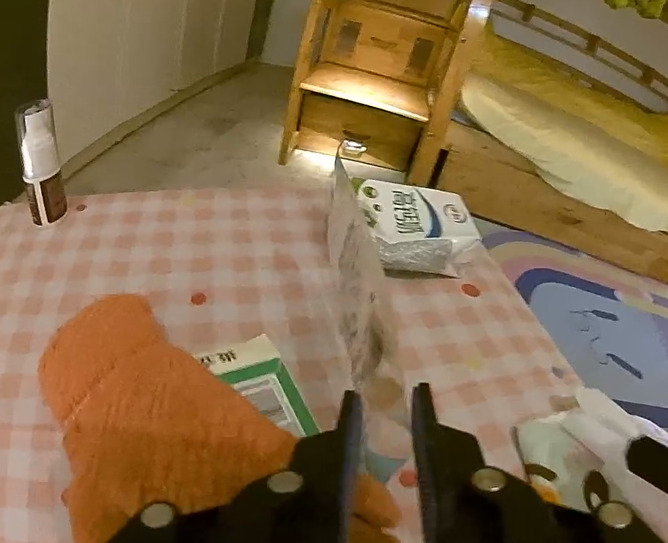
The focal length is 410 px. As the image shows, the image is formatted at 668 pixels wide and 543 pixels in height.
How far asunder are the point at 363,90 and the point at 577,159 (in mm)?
698

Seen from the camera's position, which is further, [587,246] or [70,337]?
[587,246]

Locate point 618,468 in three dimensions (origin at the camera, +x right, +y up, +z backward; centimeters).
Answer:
(15.8, -11.0, -17.3)

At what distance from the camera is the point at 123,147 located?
1.26 meters

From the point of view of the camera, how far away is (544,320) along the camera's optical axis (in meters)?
0.94

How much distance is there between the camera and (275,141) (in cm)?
145.8

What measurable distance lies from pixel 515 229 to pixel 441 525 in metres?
1.35

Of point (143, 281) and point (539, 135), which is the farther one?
point (539, 135)

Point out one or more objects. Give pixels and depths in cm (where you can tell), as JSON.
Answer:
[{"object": "green-and-white box", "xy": [266, 382], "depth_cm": 17.5}, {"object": "pump bottle", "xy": [41, 167], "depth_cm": 24.1}, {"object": "bunk bed", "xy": [588, 120]}, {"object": "orange glove", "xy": [145, 409], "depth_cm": 14.2}, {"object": "pink checked table", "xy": [172, 248], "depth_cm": 27.2}, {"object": "clear plastic snack bag", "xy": [357, 281]}]

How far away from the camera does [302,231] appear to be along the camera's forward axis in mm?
311

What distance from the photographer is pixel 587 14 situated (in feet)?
5.92

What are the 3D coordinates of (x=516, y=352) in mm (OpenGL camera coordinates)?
(120, -53, -251)

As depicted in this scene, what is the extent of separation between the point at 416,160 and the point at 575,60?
5.659ft

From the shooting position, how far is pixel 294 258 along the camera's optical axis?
28.5 centimetres

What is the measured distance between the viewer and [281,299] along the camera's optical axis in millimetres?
253

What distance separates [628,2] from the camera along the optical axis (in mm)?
801

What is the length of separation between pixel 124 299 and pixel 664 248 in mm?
1645

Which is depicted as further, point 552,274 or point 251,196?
point 552,274
